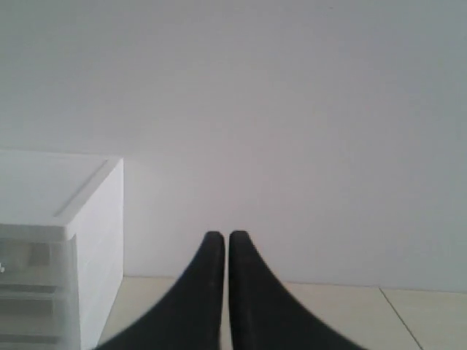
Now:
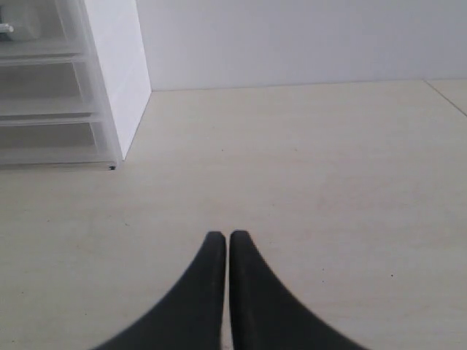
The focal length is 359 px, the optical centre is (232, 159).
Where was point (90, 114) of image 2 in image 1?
[58, 339]
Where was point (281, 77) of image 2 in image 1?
hidden
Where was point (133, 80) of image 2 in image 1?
[107, 279]
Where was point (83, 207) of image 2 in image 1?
out of view
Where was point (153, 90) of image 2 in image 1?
[125, 275]
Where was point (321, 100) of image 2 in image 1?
hidden
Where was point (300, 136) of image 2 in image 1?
out of view
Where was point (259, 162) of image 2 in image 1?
out of view
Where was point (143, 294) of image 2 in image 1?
out of view
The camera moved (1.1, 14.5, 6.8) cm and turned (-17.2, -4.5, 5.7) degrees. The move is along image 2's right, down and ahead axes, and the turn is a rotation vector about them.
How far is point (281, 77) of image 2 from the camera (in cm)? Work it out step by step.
Same point in image 1: hidden, so can't triangulate
Estimated depth: about 65.6 cm
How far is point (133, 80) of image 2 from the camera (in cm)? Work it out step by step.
Same point in image 1: (107, 279)
Lens distortion: small
Corrected for the turn = (107, 279) rotated by (17.2, 4.5, -5.7) degrees = (150, 175)
Disparity in y = 175 - 80 = 95 px
Pixels from centre = 175 - 159 = 16 px
Depth = (focal length * move down - pixels from centre * move ahead) / disparity = (359 * 14.5 - 16 * 6.8) / 95 = (5205.5 - 108.8) / 95 = 5096.7 / 95 = 53.6 cm
